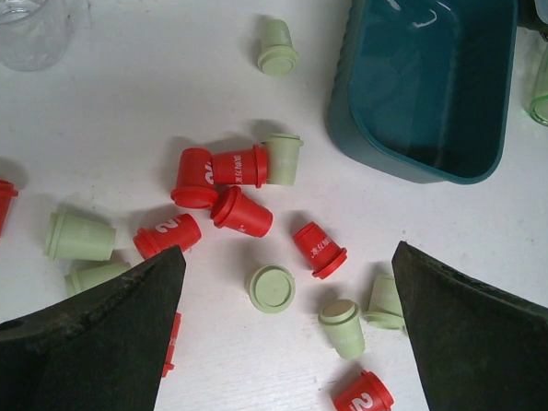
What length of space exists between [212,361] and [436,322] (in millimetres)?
227

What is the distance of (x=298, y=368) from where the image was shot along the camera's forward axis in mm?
310

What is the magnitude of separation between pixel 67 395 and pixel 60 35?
26.6 centimetres

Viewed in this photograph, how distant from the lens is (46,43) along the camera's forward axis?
0.24 metres

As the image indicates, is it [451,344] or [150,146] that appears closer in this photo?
[451,344]

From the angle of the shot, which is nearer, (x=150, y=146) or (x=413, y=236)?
(x=150, y=146)

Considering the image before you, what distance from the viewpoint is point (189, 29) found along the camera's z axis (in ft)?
1.02

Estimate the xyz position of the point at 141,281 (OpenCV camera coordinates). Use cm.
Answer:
(-3.9, 2.2, 10.5)

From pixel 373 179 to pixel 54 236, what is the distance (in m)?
0.28

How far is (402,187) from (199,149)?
0.682 feet

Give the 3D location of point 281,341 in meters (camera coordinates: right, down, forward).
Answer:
(0.006, 0.116, 0.308)

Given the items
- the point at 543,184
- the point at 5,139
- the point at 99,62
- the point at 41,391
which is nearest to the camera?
the point at 41,391

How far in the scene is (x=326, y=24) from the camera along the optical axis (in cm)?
35.8

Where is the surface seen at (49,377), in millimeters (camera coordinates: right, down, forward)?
(-40, 30, 62)

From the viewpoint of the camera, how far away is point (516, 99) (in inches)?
17.07

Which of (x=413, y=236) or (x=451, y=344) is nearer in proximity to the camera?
(x=451, y=344)

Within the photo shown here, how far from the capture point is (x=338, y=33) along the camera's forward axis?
0.36 meters

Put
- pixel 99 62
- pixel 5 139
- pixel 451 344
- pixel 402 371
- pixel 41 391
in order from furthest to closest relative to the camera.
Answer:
pixel 402 371 → pixel 99 62 → pixel 5 139 → pixel 451 344 → pixel 41 391

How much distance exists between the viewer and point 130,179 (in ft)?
0.93

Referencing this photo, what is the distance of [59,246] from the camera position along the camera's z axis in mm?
237

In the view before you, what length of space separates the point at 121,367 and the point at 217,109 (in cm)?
25.5

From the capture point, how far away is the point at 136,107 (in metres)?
0.29

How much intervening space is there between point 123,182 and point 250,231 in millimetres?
107
